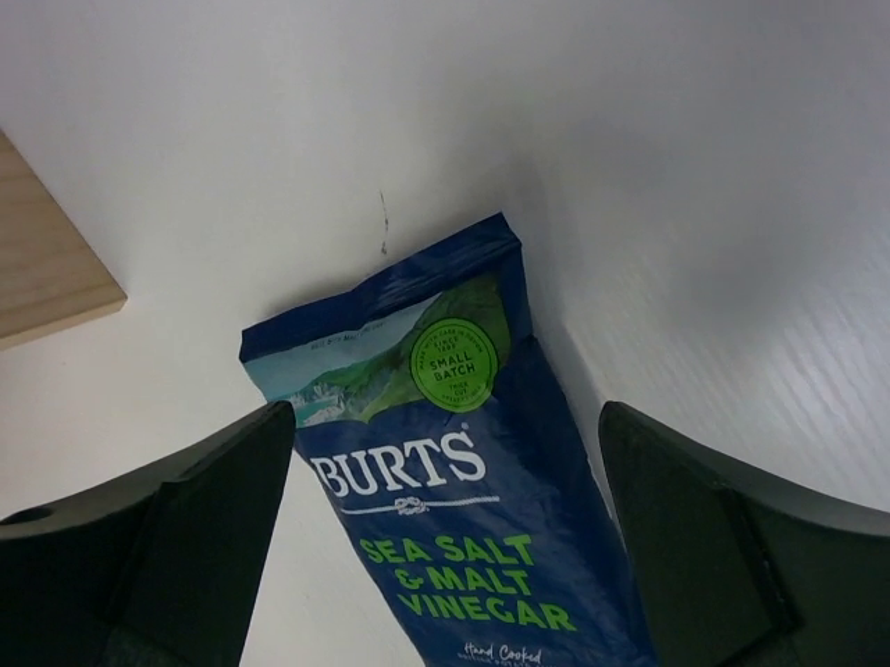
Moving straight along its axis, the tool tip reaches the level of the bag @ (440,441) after 11 mm.
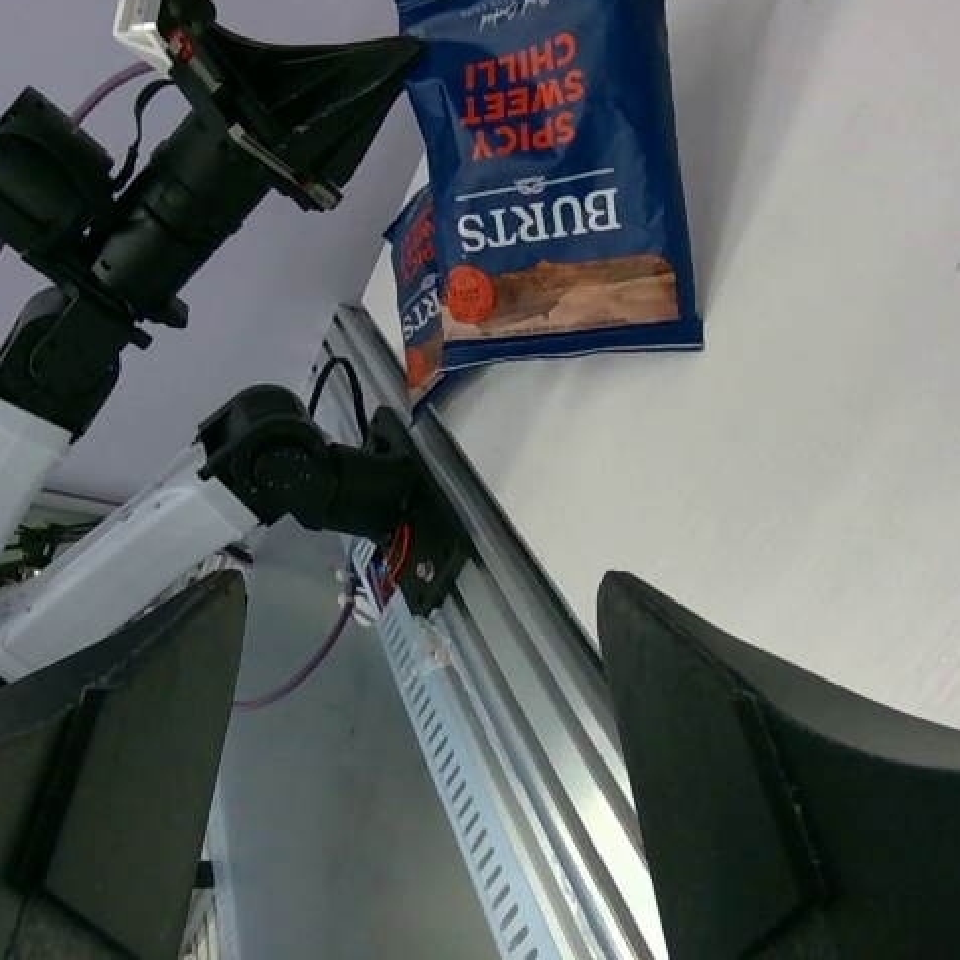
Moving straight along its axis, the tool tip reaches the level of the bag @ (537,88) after 295 mm.
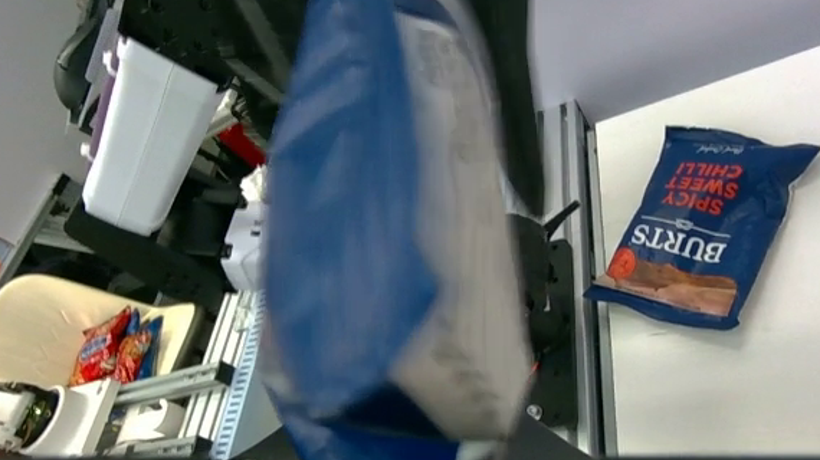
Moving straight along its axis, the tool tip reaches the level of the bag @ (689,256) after 249 mm.
